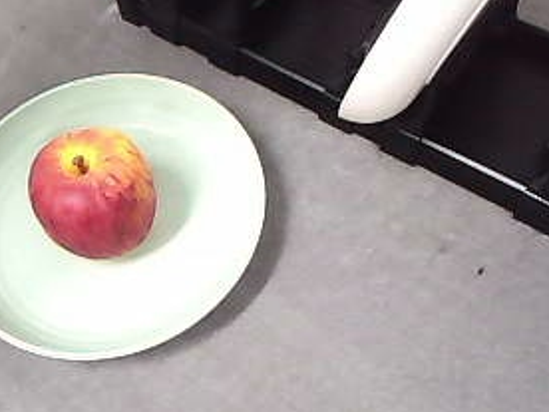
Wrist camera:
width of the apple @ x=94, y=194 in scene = 2.7 inches
